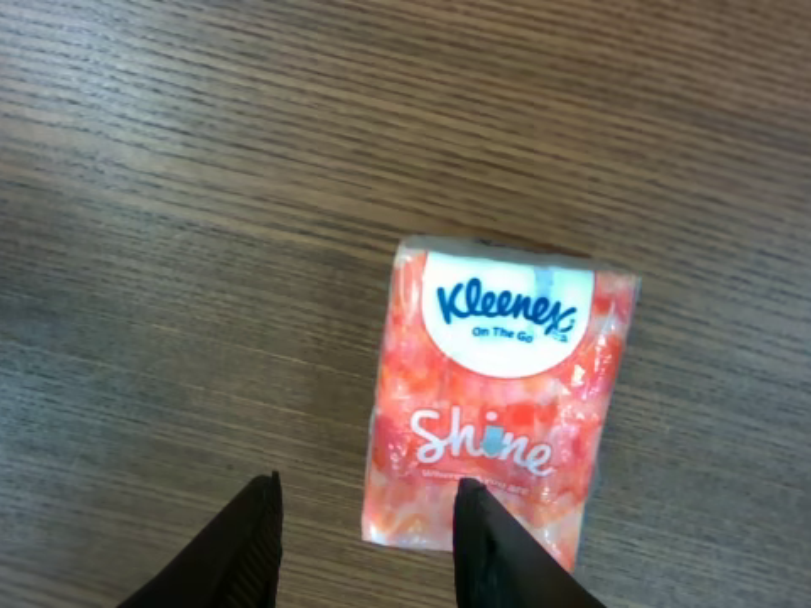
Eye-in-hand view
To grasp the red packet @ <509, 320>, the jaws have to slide right.
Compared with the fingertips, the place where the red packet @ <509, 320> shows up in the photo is higher.
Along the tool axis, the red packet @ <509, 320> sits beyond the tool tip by 0.03 m.
